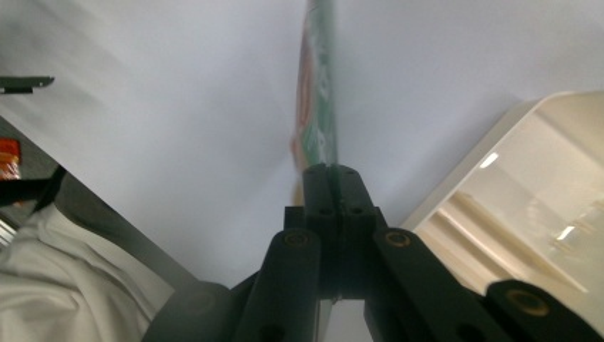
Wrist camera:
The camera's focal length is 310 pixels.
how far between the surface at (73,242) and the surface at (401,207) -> about 475 mm
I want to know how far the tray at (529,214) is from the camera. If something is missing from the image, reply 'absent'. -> about 296 mm
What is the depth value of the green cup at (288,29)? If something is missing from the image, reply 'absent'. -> absent
